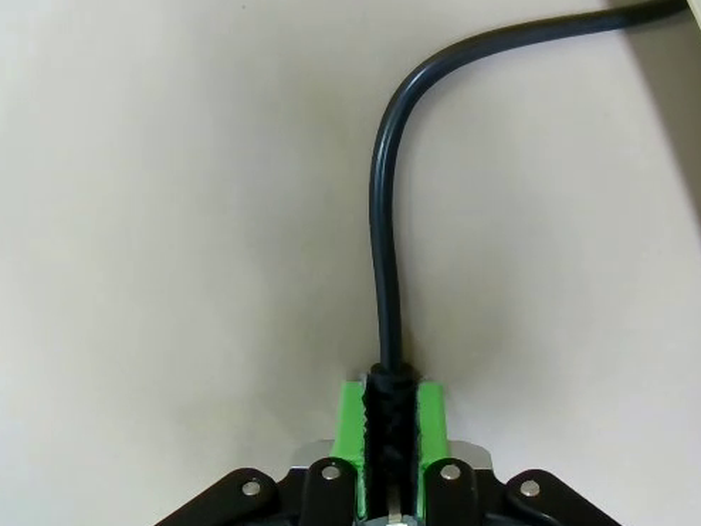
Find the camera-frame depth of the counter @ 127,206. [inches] Close to 5.6 inches.
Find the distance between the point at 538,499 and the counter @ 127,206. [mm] Around 132 millimetres.
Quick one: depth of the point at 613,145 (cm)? 13.9 centimetres from the camera.
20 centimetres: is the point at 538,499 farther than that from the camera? no
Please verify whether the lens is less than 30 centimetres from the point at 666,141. yes
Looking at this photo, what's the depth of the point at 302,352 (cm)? 15.5 centimetres from the camera.
